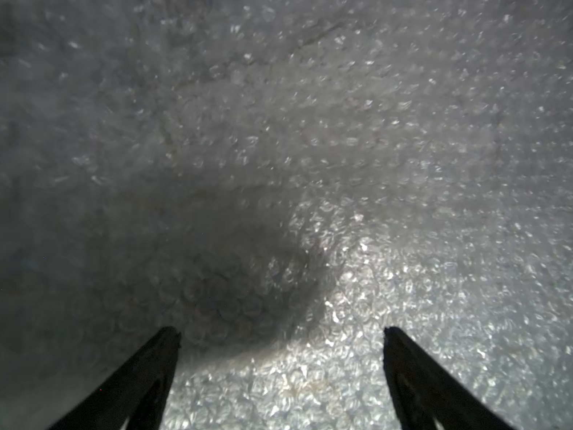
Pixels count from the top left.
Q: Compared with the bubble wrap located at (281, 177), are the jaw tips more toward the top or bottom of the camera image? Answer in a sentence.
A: The jaw tips are closer to the bottom edge than the bubble wrap located at (281, 177).
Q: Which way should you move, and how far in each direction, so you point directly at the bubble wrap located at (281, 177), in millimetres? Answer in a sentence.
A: The planar move that aligns the end effector with the bubble wrap is 1 millimetre to the left and 45 millimetres up.
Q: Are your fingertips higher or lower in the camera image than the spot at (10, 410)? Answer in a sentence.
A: In the camera image, the fingertips appear higher than the spot at (10, 410).
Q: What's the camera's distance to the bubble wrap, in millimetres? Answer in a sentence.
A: The distance between the lens and the bubble wrap is 122 millimetres.
